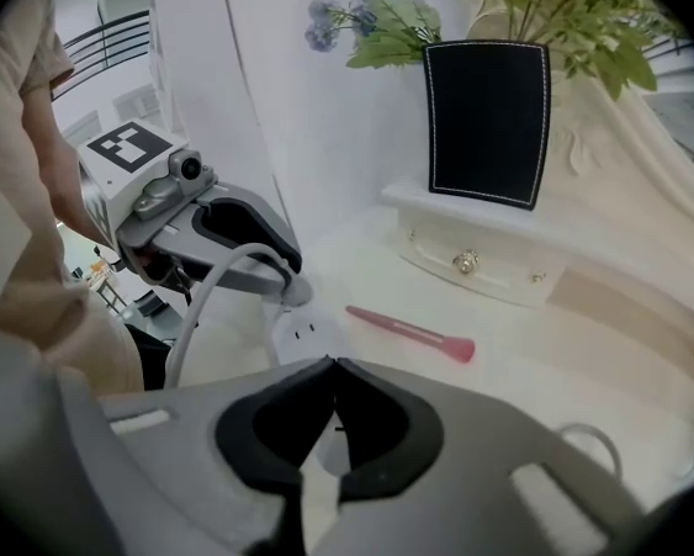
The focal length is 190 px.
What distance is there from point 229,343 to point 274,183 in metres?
0.694

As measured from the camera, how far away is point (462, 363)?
0.435 feet

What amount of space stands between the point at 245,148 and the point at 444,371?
2.641 feet

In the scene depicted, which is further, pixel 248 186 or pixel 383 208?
pixel 248 186

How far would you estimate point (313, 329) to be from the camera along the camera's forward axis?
0.149 metres

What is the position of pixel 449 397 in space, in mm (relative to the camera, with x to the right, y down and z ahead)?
(38, 45, 59)

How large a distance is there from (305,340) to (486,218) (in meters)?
0.170

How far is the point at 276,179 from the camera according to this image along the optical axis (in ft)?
2.173

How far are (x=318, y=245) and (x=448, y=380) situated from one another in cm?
25.0

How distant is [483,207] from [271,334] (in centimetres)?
20.4

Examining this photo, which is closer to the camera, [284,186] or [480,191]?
[480,191]

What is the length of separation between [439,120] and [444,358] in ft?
0.609

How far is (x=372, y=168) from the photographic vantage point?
36.2 centimetres

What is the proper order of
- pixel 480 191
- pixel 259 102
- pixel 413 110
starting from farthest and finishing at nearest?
pixel 259 102
pixel 413 110
pixel 480 191

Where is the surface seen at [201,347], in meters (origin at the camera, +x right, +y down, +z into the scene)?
(-0.174, 0.087, 0.184)

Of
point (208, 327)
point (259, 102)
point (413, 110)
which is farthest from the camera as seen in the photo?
point (259, 102)

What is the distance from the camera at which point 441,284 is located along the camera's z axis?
0.644 ft

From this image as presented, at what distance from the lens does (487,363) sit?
0.417 feet

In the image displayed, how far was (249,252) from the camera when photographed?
11.8 centimetres

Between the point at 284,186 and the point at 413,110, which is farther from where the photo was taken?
the point at 284,186

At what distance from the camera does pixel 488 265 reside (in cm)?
14.8

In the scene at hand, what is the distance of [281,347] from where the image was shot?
141 millimetres

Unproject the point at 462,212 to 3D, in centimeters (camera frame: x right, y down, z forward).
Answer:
(9.4, -5.1, 13.3)
